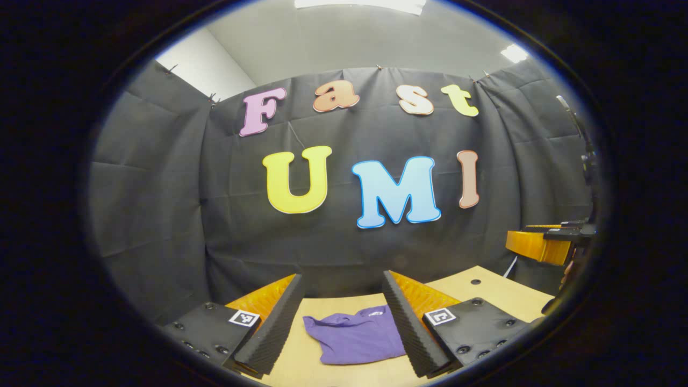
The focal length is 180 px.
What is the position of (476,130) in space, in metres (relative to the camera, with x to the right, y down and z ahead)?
(0.811, -0.474, 0.739)

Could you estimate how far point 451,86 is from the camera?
0.748m

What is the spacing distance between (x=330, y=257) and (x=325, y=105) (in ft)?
2.865

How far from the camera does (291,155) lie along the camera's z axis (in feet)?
2.508

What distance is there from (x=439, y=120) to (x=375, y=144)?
42.1 cm

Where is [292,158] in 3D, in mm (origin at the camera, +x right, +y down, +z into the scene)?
(-244, -212, 764)

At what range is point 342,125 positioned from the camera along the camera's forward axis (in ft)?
2.550

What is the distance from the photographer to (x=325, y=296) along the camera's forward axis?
2.369 ft

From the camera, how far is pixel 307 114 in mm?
779

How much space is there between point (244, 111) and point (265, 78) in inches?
42.38

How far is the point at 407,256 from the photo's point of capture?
0.742 metres

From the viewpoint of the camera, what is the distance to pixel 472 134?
74.0 cm

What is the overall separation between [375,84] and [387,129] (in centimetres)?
37.4

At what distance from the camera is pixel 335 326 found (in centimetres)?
47.0
